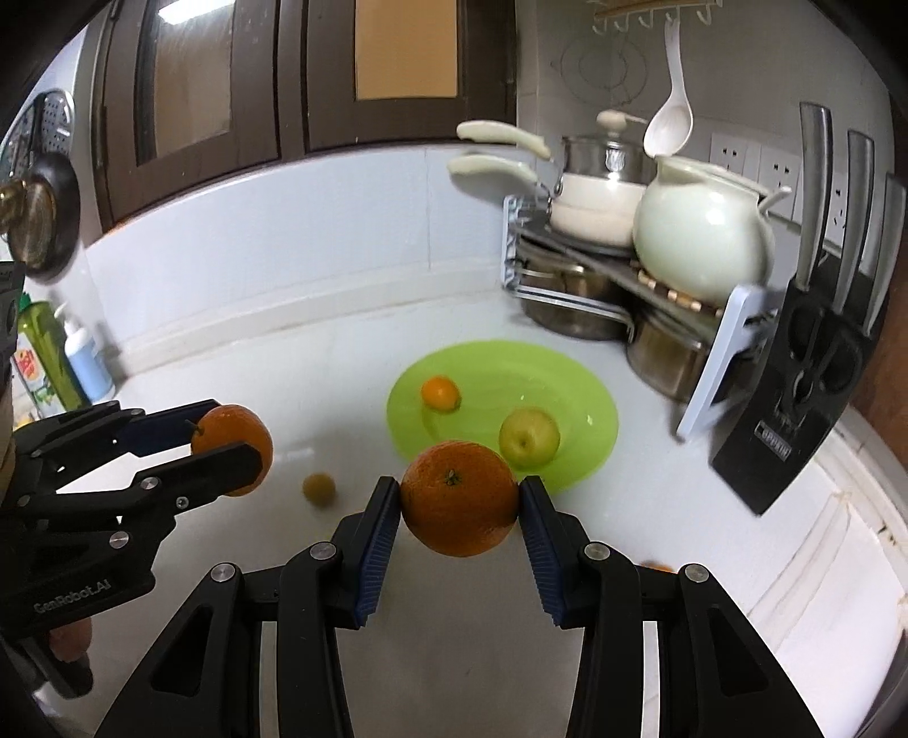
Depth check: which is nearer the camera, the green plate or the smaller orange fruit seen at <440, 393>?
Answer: The smaller orange fruit.
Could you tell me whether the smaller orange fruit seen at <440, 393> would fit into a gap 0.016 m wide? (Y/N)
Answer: N.
